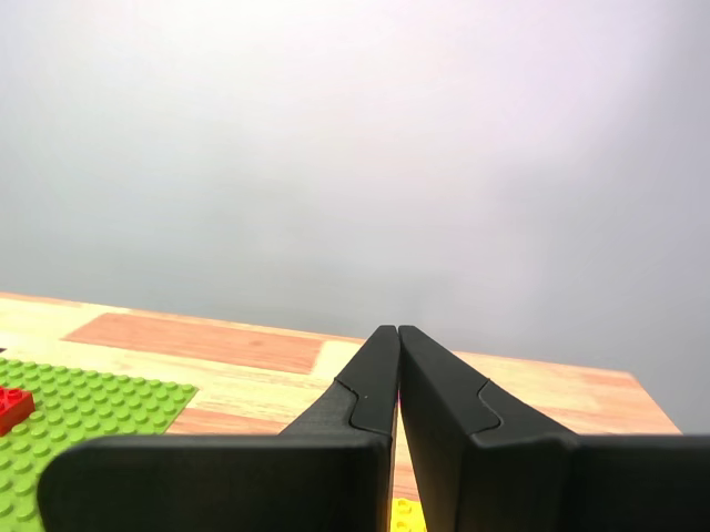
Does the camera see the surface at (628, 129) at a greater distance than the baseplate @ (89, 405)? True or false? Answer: True
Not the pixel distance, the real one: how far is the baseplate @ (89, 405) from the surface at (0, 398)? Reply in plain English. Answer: The baseplate @ (89, 405) and the surface at (0, 398) are 6.4 cm apart.
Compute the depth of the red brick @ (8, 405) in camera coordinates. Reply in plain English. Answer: From the viewpoint of this photo, the red brick @ (8, 405) is 34.5 cm away.
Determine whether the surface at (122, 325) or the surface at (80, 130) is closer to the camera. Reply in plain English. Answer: In the depth comparison of the surface at (122, 325) and the surface at (80, 130), the closer one is the surface at (122, 325).
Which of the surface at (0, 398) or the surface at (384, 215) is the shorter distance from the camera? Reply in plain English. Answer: Between the surface at (0, 398) and the surface at (384, 215), the one closer to the camera is the surface at (0, 398).
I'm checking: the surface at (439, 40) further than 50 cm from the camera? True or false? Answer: True
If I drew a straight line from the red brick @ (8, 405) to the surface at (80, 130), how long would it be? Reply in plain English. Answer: The vector from the red brick @ (8, 405) to the surface at (80, 130) has a length of 87.8 cm.
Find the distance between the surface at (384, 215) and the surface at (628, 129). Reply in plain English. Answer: The distance of the surface at (384, 215) from the surface at (628, 129) is about 53.7 cm.
